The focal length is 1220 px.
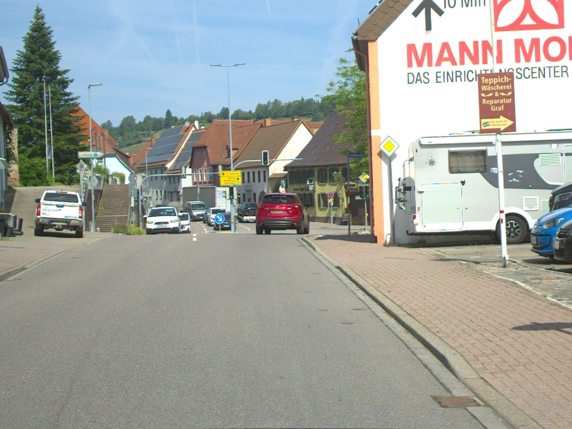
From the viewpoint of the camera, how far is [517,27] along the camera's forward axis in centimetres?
3338

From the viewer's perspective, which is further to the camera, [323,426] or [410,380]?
[410,380]

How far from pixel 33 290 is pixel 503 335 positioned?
35.2ft

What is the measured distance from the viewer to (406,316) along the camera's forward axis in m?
14.7

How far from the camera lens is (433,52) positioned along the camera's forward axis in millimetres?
33127

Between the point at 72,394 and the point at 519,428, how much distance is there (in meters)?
3.43

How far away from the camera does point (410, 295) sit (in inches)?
672

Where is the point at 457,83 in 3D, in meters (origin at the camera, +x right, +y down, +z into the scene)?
(4.63, -3.52, 33.05)

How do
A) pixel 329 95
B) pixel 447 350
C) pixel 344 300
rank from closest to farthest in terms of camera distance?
1. pixel 447 350
2. pixel 344 300
3. pixel 329 95

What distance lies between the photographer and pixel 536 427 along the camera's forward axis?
807 cm

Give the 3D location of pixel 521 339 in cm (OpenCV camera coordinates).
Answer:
(225, 119, 1170)

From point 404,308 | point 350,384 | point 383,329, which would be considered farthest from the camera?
point 404,308

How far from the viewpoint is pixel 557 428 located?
26.3 feet

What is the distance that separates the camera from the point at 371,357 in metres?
11.6

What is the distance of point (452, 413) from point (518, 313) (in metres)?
5.06

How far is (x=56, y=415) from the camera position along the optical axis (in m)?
8.64

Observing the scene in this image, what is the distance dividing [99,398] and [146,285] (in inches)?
427

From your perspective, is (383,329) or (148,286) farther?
(148,286)

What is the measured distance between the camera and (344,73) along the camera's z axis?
60065 millimetres

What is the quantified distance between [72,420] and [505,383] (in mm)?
3523

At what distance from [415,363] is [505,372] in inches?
45.6

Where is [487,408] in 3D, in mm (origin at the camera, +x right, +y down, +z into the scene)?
(1472, 1413, 8967)

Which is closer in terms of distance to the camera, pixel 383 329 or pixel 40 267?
pixel 383 329
